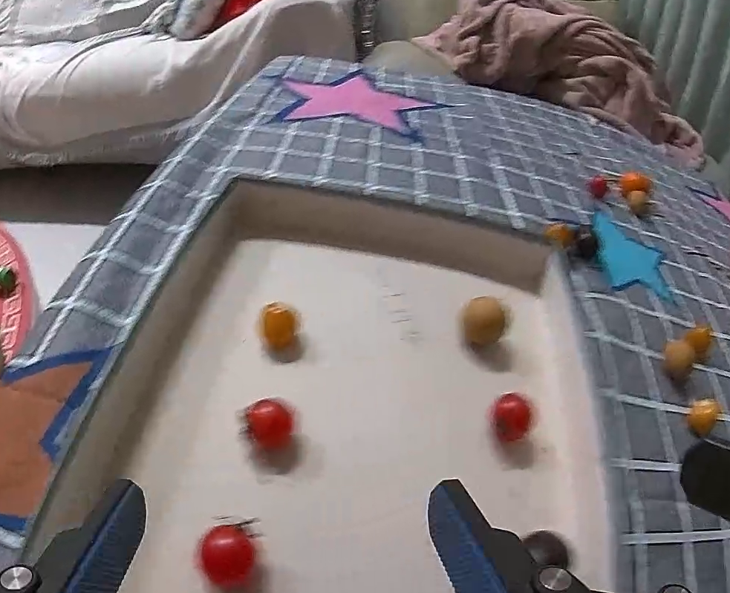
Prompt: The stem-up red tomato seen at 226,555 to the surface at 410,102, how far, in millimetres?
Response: Close to 525 mm.

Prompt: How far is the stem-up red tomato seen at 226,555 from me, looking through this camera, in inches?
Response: That's 4.9 in.

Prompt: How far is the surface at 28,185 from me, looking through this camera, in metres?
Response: I'd estimate 1.219 m.

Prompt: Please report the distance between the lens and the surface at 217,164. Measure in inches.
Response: Estimated at 13.7 in.

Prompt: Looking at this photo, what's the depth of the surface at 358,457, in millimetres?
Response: It's about 181 mm away.

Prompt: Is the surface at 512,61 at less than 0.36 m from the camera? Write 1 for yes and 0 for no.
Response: 0

